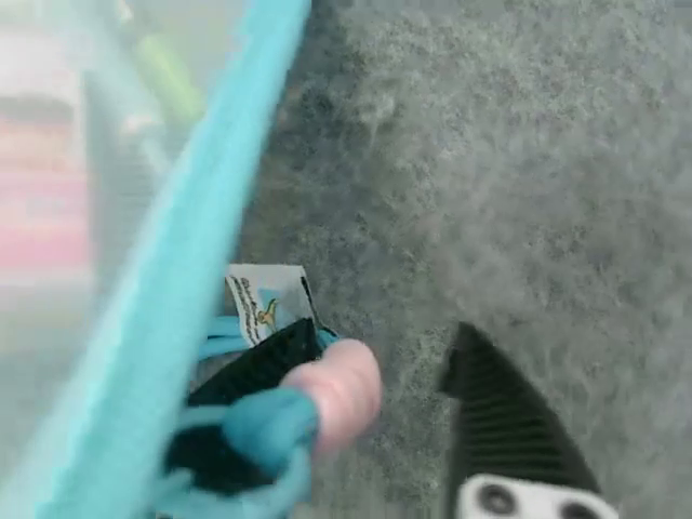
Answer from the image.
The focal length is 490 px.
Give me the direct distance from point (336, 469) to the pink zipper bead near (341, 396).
The real-world distance between point (336, 469) and the pink zipper bead near (341, 396) is approximately 6.5 cm.
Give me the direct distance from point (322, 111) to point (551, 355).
The real-world distance between point (322, 111) and point (551, 355) is approximately 11.6 cm.
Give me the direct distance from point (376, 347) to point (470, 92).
The real-world distance between point (376, 347) and point (470, 92) is approximately 9.8 cm.
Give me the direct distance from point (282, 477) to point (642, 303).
The real-world distance between point (282, 477) and point (642, 303) is approximately 15.1 cm.
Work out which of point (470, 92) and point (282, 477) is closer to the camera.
Measured from the camera, the closer of point (470, 92) and point (282, 477) is point (282, 477).
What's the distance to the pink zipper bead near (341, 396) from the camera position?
Looking through the camera, the pink zipper bead near (341, 396) is about 10.0 cm away.
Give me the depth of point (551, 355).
The range from the camera to point (551, 355) is 16.9 cm.
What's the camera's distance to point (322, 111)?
From where the picture was taken, point (322, 111) is about 16.9 cm away.
